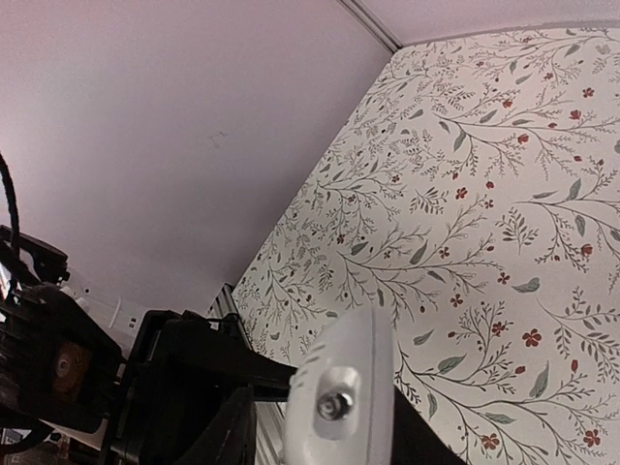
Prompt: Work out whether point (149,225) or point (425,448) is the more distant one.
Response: point (149,225)

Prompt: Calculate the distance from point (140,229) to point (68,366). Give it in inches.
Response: 26.0 inches

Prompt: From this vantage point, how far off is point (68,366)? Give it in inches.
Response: 2.9 inches

